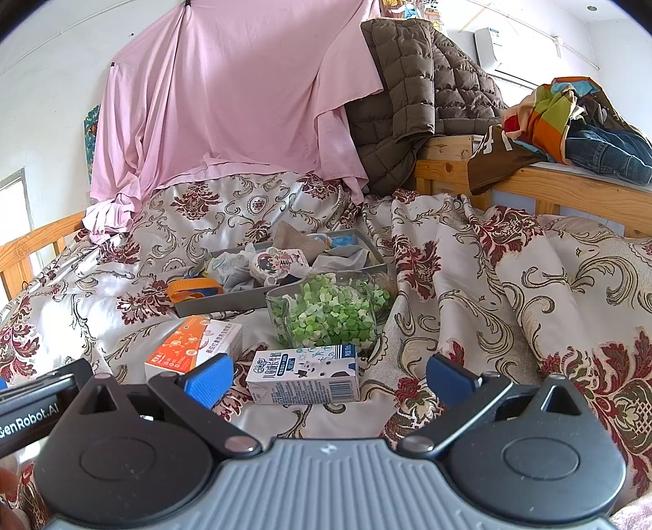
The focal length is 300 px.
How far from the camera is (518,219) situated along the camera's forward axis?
0.363m

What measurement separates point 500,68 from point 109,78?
6.354ft

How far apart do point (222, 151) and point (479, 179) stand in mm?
904

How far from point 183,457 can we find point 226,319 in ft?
1.335

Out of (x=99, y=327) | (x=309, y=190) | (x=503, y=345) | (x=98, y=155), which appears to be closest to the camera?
(x=503, y=345)

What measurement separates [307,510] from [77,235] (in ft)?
3.297

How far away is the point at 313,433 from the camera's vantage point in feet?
0.800

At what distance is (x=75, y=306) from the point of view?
1.110 feet

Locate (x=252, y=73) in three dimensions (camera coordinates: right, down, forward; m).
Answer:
(-0.315, -0.843, 0.974)

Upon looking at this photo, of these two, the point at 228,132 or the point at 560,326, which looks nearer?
the point at 560,326

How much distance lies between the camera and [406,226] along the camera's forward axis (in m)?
0.575

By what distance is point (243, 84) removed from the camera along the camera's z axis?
981mm

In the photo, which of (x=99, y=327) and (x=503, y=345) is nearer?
(x=503, y=345)

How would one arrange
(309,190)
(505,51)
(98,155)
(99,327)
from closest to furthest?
1. (99,327)
2. (309,190)
3. (98,155)
4. (505,51)

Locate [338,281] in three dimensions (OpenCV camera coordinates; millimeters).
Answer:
(11, -2, 404)

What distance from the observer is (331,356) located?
0.299 m

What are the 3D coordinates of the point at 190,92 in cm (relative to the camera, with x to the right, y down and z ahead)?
(-55.8, -75.8, 93.3)

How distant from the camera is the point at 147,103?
0.928 metres

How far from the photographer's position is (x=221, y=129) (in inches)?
39.79

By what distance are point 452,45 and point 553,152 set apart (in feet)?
2.620

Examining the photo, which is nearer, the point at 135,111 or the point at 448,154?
the point at 448,154

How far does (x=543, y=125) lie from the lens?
38.0cm

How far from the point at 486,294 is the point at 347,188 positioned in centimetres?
62.4
